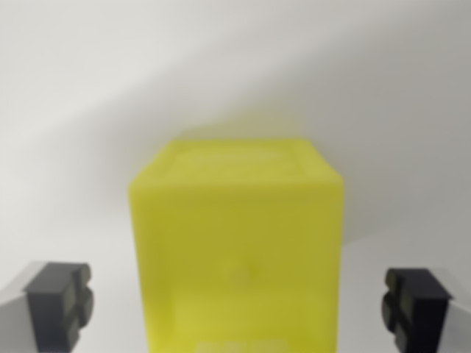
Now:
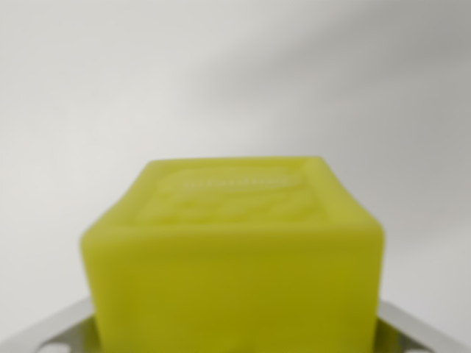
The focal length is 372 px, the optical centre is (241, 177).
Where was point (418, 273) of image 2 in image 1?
out of view
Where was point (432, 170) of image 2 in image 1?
out of view
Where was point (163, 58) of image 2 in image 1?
[30, 45]
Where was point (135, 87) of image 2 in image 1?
out of view
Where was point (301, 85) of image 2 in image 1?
[379, 112]
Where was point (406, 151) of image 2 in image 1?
out of view
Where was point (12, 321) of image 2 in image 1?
out of view
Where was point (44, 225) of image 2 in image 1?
out of view
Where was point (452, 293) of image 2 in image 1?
out of view
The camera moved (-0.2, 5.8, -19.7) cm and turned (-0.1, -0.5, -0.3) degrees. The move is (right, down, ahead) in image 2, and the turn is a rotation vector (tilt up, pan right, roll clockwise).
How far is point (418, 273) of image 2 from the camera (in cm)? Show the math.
In image 1: out of view, so can't triangulate
Depth ~ 38.7 cm
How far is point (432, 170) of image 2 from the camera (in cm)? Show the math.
In image 1: out of view, so can't triangulate
Depth ~ 35.3 cm
